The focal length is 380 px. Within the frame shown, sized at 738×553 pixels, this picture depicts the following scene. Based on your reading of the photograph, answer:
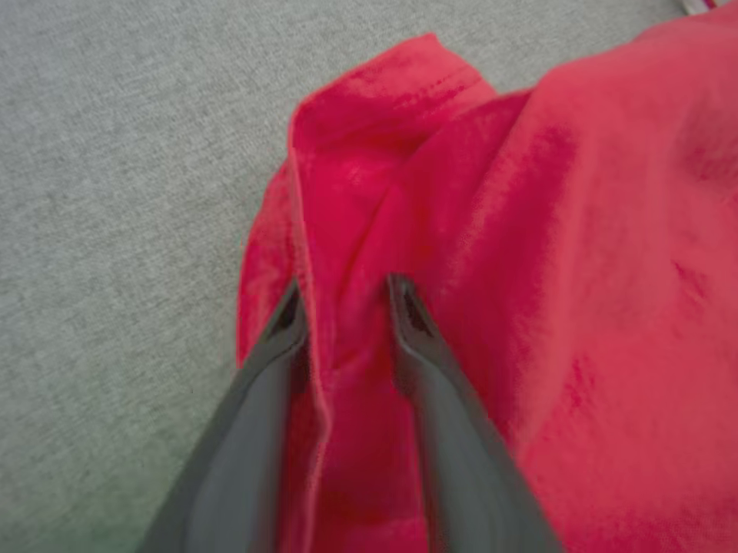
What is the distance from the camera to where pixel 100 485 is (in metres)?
0.081

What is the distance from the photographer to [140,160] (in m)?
0.103

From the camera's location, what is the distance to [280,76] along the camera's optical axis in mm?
125

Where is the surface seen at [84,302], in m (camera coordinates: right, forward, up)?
(-0.072, 0.089, -0.007)

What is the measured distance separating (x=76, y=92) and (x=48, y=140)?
0.74 inches

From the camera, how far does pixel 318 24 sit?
0.137 m

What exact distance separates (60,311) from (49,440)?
30 millimetres

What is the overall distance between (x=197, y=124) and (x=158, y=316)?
6.1 centimetres

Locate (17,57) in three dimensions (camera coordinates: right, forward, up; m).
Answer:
(-0.111, 0.104, 0.070)

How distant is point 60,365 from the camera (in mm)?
84

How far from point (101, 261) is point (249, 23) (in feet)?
0.325

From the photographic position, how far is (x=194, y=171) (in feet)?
0.349

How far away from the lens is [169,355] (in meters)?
0.091

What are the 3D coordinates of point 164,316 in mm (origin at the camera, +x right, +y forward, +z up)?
(-52, 93, -10)

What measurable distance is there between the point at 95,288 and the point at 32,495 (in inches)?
1.90

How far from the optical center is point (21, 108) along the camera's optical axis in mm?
99

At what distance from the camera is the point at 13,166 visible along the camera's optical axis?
94mm

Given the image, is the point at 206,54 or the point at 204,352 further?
the point at 206,54

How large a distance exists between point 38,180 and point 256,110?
6.6cm

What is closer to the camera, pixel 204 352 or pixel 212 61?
pixel 204 352
